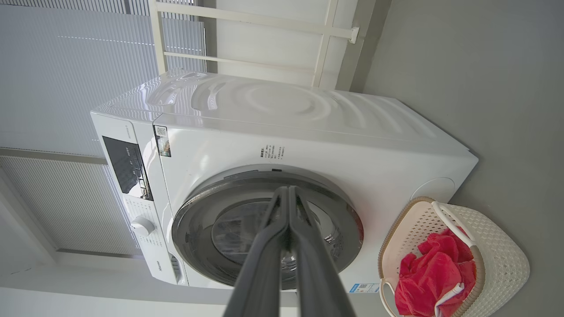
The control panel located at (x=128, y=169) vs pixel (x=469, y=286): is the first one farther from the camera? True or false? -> True.
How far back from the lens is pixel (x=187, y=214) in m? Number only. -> 0.484
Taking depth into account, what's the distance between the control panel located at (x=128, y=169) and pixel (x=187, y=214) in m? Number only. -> 0.167
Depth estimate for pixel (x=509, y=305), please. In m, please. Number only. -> 0.380
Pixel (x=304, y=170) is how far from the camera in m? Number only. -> 0.472
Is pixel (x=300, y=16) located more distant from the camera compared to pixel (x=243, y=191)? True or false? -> True.
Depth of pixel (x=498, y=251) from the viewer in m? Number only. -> 0.344
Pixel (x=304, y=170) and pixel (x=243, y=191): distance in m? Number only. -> 0.138
